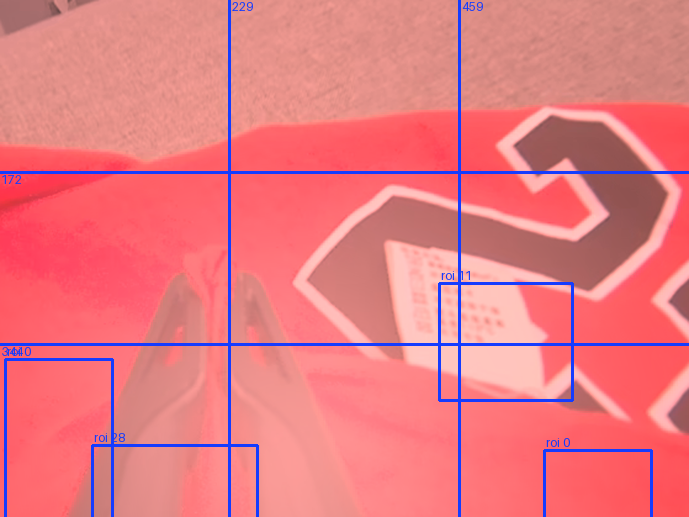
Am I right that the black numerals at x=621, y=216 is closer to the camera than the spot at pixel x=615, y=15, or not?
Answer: Yes.
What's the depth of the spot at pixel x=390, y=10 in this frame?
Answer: Roughly 0.229 m.
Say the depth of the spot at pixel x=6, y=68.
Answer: Roughly 0.210 m.
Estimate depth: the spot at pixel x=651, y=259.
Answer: Roughly 0.146 m.
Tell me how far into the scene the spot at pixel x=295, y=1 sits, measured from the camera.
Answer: Roughly 0.234 m.
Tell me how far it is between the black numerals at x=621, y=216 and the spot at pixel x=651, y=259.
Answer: Roughly 0.011 m.
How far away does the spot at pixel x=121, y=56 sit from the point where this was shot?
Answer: Roughly 0.213 m.
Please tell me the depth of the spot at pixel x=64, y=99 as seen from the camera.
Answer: Roughly 0.195 m.
